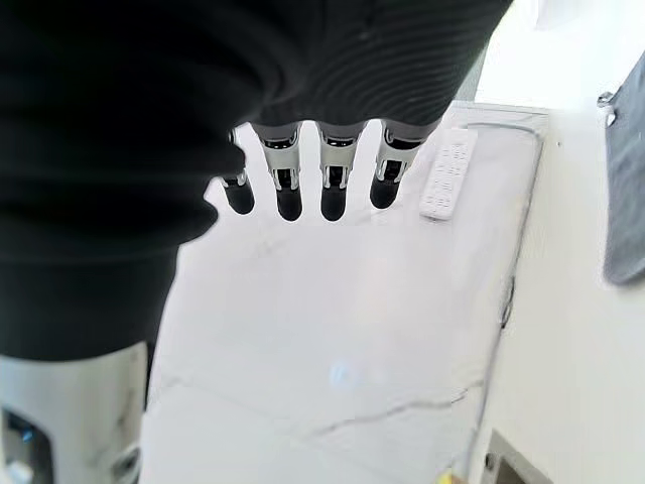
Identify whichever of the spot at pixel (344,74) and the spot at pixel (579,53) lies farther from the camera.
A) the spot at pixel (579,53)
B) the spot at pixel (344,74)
A
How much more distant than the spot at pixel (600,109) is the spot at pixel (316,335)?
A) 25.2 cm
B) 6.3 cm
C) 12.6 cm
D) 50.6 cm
A
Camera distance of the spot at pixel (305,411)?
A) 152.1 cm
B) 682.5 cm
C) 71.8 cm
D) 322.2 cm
C
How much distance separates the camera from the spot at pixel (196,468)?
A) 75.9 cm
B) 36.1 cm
A
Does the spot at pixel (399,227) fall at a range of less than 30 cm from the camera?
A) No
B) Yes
A
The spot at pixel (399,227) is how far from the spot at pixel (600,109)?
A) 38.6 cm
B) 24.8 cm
A
